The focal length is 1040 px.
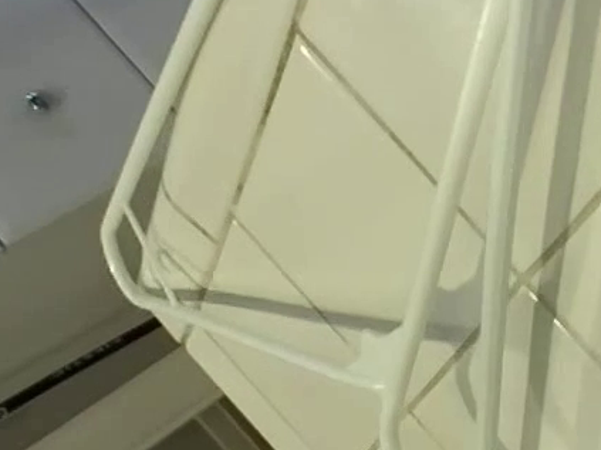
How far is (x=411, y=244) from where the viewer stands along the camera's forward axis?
35.0cm

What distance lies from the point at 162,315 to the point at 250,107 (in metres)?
0.187

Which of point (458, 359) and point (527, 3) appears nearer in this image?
point (527, 3)

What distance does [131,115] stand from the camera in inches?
62.62

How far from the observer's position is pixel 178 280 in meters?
0.505

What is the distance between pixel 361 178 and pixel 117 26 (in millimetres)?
1362

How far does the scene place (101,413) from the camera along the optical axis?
2.042 m

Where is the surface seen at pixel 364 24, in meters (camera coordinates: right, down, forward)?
(0.019, -0.058, 0.313)

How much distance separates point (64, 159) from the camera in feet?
4.989

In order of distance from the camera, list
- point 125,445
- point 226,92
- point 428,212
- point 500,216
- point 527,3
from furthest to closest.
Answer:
point 125,445 → point 226,92 → point 428,212 → point 500,216 → point 527,3

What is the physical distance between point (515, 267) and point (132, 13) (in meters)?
1.435

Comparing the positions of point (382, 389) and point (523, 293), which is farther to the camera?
point (382, 389)

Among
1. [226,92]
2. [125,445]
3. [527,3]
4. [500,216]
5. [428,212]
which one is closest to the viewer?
[527,3]

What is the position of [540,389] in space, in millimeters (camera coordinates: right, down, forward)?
(78, 54, 334)

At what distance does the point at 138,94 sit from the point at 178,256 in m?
1.152

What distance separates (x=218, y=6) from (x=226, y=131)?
0.052 m

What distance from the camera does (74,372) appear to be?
1.931m

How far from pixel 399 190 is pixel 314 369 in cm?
13.0

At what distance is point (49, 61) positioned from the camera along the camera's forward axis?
1.594 metres

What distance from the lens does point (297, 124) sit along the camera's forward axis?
14.40 inches

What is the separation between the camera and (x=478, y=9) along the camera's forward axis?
0.274 m

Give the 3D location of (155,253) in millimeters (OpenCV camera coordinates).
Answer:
(-64, 14, 507)
